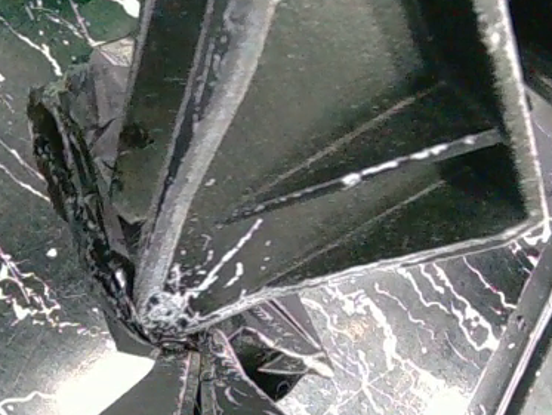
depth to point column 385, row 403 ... 38.9 cm.
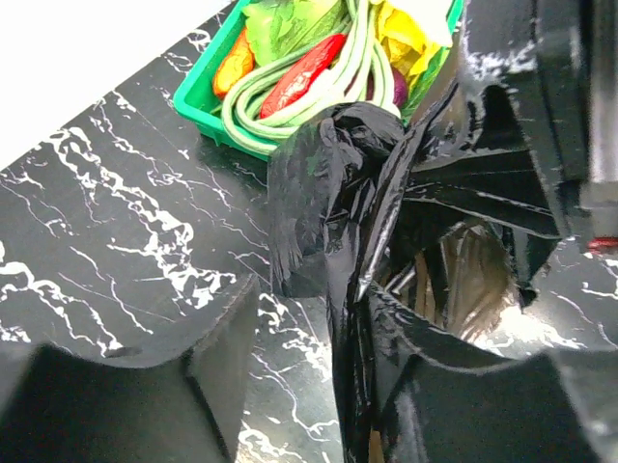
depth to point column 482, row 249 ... 16.2 cm.
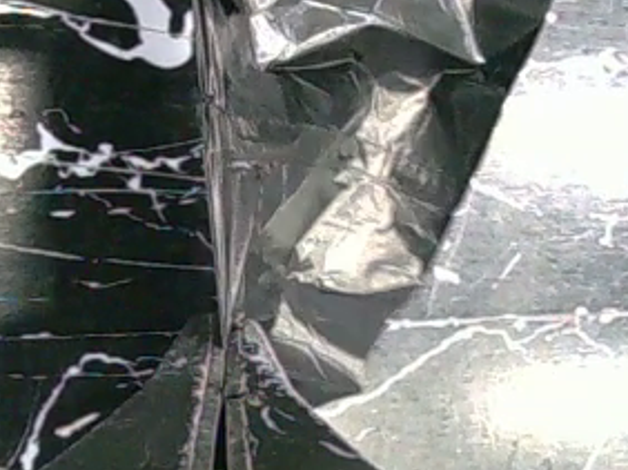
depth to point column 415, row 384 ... 25.8 cm.
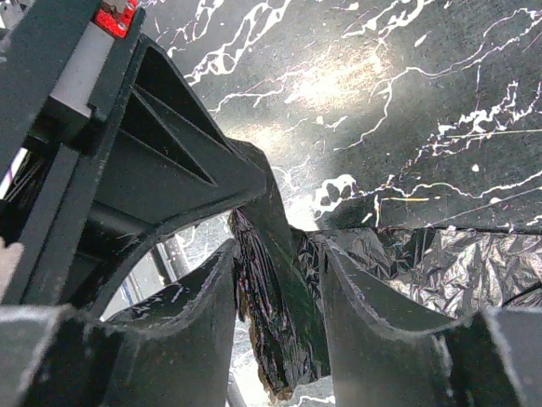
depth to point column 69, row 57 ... 7.7 cm.
